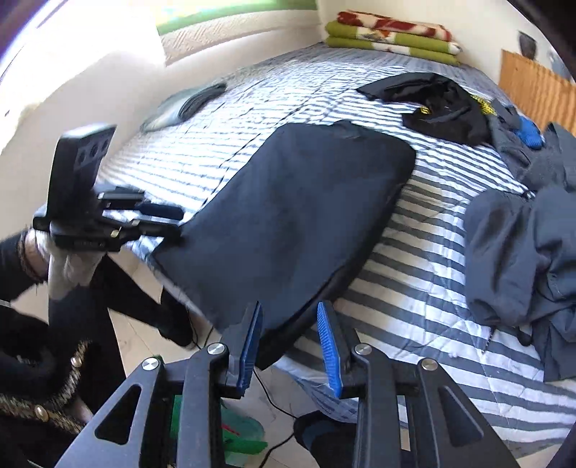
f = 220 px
Query: Checking: how far is the surface at column 286, row 184 from my camera right now? Roughly is fine.
Result: 0.20 m
Query: From the surface at column 303, row 325, how far is the surface at column 148, row 257? Roughly is fine.
Result: 0.19 m
Query: Am I right that the surface at column 454, row 171 is closer to the camera than the surface at column 346, row 246, or not? (yes/no)
Result: no
Query: If I'm looking through this camera, how far away is the surface at column 148, row 257? Roughly is fine.
Result: 0.21 m
Query: how far away is the surface at column 428, row 321 from the camera in this shot
Roughly is fine.
Result: 0.14 m
Query: Can you estimate how far the surface at column 286, row 184 is from the surface at column 428, row 321? Roughly is fine.
Result: 0.17 m
Query: In this photo, does the surface at column 309, row 101 lie less than 0.5 m from the point the shot was taken from? (yes/no)
Result: yes
Query: Tell me the distance from the viewpoint to the surface at column 303, row 325. Roughly is fine.
Result: 0.13 m
